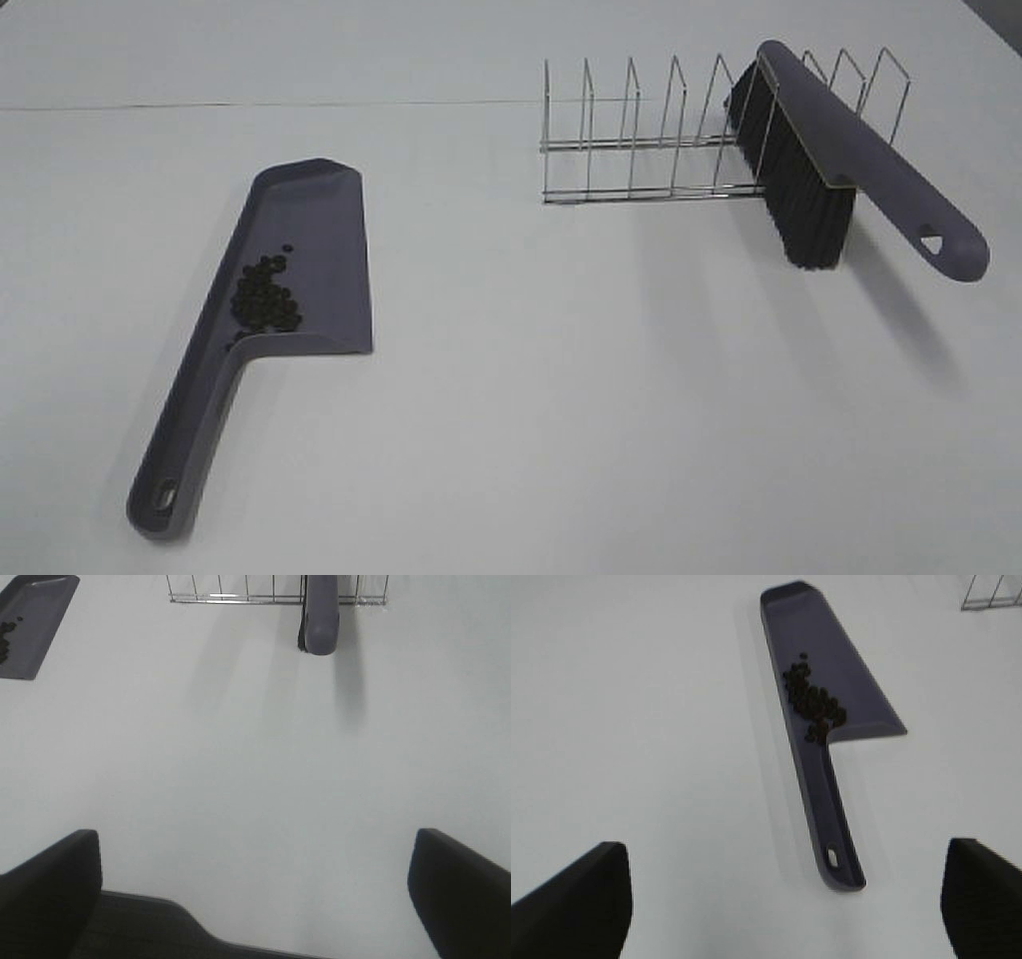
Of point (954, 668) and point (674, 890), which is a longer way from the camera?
point (954, 668)

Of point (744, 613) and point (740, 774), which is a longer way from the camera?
point (744, 613)

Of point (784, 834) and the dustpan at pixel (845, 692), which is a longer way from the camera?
dustpan at pixel (845, 692)

